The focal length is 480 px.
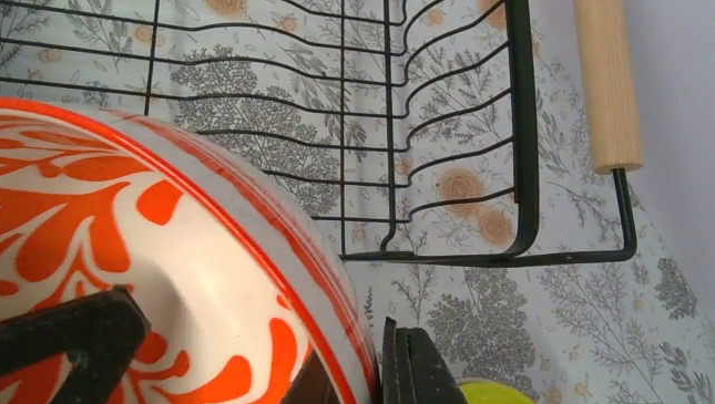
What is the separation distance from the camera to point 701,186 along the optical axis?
0.39 m

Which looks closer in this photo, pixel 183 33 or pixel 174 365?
pixel 174 365

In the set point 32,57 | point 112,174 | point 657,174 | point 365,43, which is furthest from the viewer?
point 657,174

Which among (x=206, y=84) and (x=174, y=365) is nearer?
(x=174, y=365)

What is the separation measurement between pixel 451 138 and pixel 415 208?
0.229 ft

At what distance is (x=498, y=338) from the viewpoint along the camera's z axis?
374mm

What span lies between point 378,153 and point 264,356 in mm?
267

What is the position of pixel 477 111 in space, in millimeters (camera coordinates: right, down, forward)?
(102, -77, 407)

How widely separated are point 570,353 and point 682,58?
0.796 feet

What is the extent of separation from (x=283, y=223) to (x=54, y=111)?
3.9 cm

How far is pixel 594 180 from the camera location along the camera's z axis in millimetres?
429

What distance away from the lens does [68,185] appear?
11.3 centimetres

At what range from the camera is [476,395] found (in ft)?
0.95

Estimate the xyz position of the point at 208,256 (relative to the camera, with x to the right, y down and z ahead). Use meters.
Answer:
(-0.038, 0.014, 0.120)

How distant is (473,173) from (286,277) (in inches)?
13.64

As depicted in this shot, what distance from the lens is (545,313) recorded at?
39.0 centimetres

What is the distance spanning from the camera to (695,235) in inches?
16.18

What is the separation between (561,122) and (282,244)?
418mm

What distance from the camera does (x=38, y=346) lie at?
0.331 feet

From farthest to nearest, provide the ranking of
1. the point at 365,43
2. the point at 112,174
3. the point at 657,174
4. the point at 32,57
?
1. the point at 657,174
2. the point at 365,43
3. the point at 32,57
4. the point at 112,174

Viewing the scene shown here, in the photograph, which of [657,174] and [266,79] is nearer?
[266,79]

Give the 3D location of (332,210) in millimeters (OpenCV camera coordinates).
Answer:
(-19, 7, 354)

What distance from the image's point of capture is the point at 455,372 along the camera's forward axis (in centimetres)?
35.8
